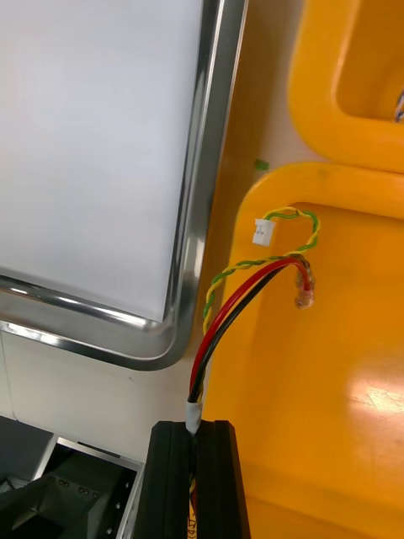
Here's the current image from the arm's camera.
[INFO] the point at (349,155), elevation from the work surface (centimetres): 6.9
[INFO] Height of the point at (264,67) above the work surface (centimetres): 0.0
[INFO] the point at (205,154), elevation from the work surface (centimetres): 3.2
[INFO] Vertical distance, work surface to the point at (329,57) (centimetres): 6.8
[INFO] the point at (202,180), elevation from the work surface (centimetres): 3.2
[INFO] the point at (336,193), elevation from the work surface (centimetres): 6.8
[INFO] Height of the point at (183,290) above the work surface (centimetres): 3.0
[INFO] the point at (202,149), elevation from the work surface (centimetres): 3.2
